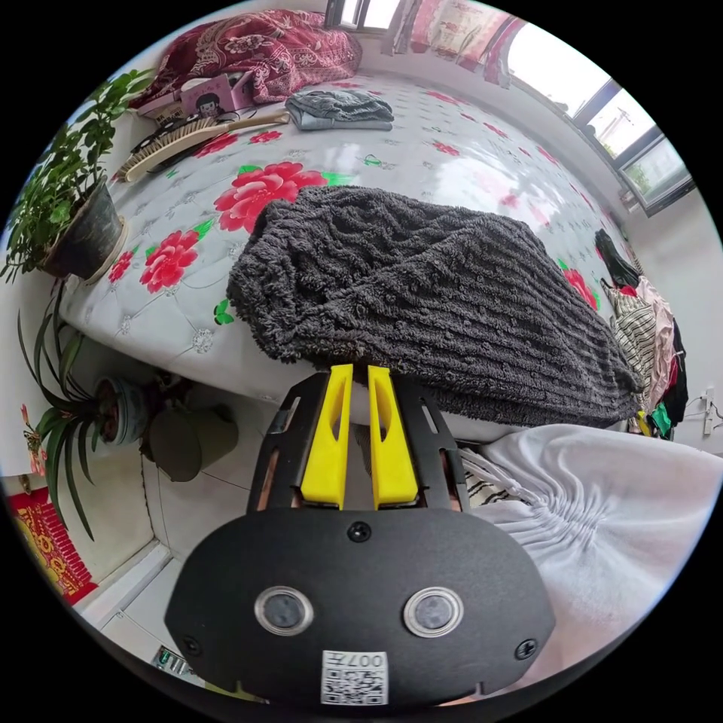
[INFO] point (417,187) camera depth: 306 millimeters
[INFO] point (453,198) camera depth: 317 millimeters
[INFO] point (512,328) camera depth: 253 millimeters
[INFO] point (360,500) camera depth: 912 millimeters
